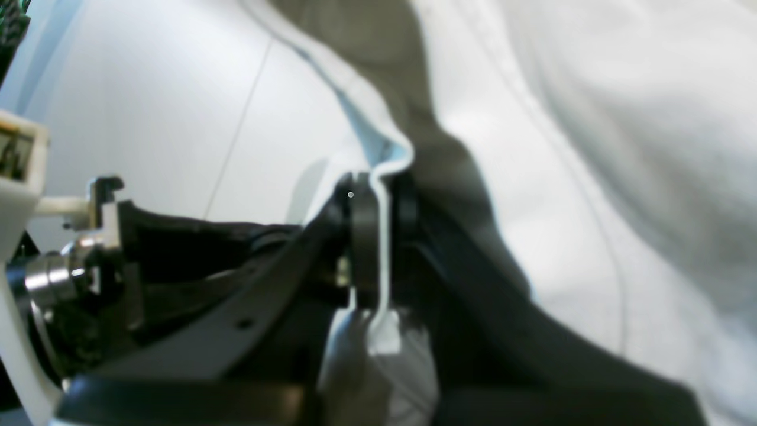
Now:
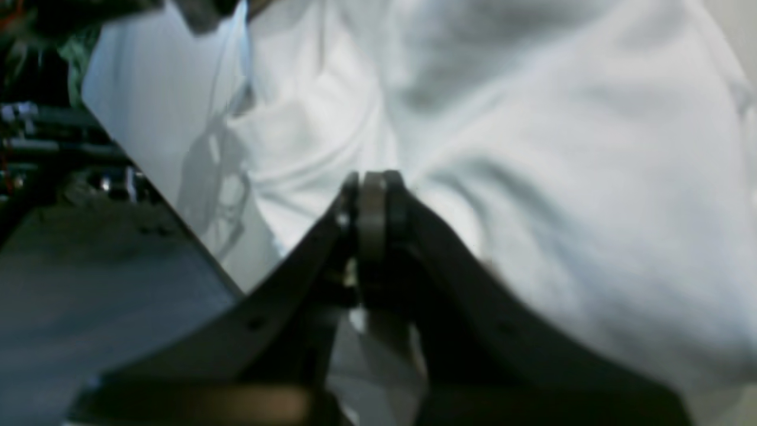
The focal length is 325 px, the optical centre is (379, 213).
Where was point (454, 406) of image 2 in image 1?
on the gripper
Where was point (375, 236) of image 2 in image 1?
moved
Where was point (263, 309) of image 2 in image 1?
on the gripper
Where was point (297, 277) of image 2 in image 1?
on the gripper
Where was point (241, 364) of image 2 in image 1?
on the gripper
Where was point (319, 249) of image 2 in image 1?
on the gripper
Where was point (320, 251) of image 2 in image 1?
on the gripper
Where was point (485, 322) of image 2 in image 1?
on the gripper
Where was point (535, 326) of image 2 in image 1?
on the gripper
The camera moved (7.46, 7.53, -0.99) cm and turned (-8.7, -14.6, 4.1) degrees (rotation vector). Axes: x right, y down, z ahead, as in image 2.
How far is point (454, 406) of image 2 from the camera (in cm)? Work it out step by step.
Match in image 1: it moves with the camera, so can't triangulate
Estimated depth: about 3.9 cm
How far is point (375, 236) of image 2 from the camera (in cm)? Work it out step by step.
Match in image 1: it moved, so can't triangulate
Estimated depth: about 9.2 cm
